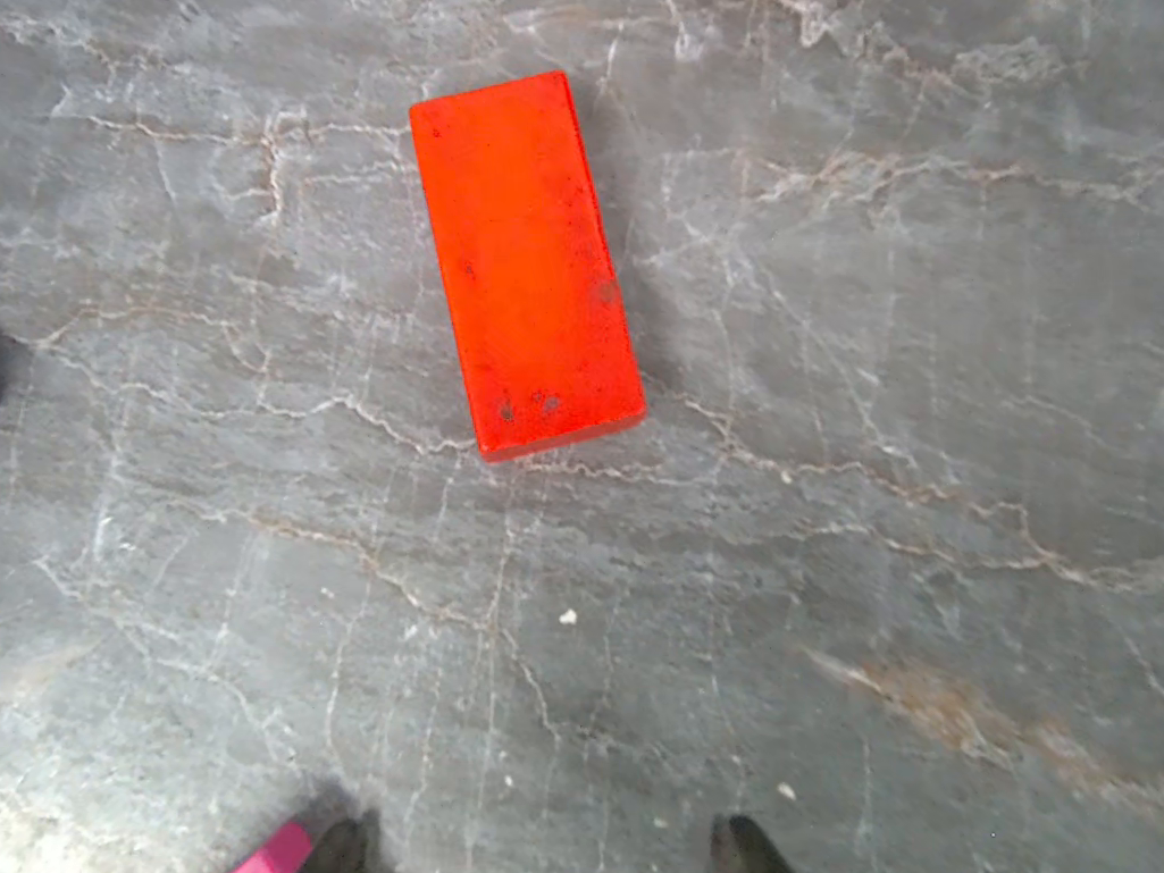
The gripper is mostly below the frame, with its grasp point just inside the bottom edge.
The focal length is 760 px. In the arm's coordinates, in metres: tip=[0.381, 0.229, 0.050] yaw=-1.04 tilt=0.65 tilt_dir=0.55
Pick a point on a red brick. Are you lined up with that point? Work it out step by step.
Red brick: at (524, 262)
Where the gripper would land if it went straight down: (549, 776)
Gap right in the picture: about -0.005 m
Gap up in the picture: about 0.082 m
Picture right, in the arm's axes = (cos(yaw), sin(yaw)) = (cos(-1.04), sin(-1.04)) = (0.506, -0.862)
Picture up, in the arm's axes = (-sin(yaw), cos(yaw)) = (0.862, 0.506)
Move = gap right * picture right + gap up * picture up = -0.005 * (0.506, -0.862) + 0.082 * (0.862, 0.506) = (0.068, 0.046) m
Goal = tip + move = (0.381, 0.229) + (0.068, 0.046) = (0.449, 0.275) m
Distance to move = sqrt(0.068^2 + 0.046^2) = 0.082 m
Lined up (within 0.02 m)? 0.082 >= 0.02, so no
